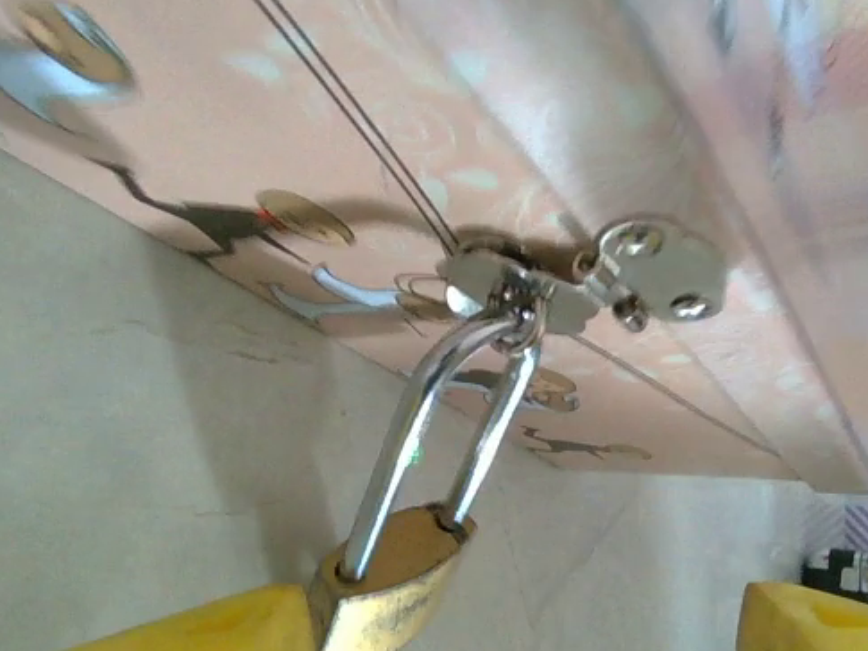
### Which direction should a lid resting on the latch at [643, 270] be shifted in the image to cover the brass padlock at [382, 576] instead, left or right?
left

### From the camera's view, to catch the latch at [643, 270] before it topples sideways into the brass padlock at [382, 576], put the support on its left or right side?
left

